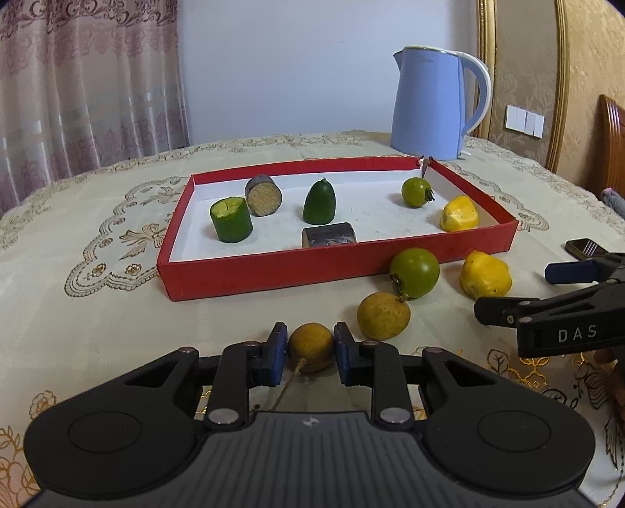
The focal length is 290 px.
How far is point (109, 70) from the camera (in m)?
0.68
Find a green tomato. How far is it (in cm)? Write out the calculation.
Pixel: (415, 269)
Edges: (414, 247), (414, 298)
Size in pixels = 298 - 247 = 51 px
True size ~ 3.4 cm
Depth = focal length * true size / size in pixels = 290 * 3.4 / 51 = 19.3 cm
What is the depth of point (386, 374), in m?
0.08
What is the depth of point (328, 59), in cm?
97.5
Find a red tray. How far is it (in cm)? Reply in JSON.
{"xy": [278, 269], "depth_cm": 19.2}
